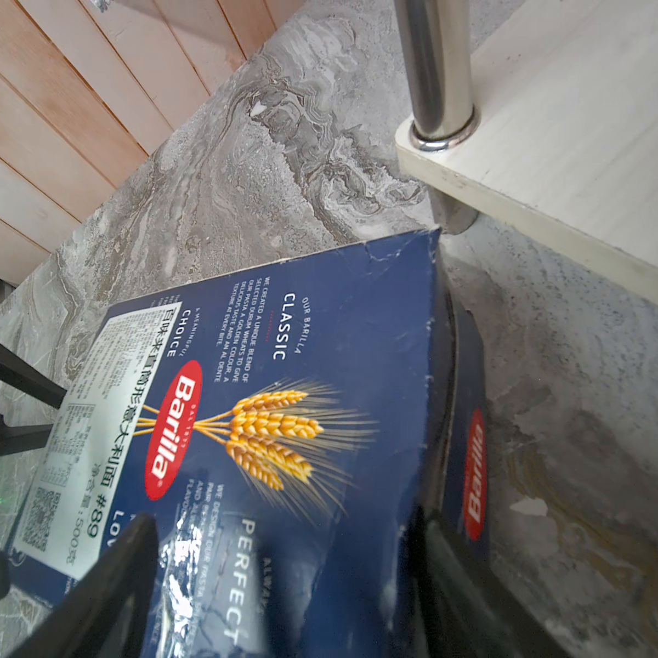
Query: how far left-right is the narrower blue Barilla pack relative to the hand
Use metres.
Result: left 0.003 metres
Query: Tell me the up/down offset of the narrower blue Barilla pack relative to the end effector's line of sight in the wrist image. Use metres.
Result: up 0.009 metres
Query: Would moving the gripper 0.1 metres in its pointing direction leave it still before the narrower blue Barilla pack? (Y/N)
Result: N
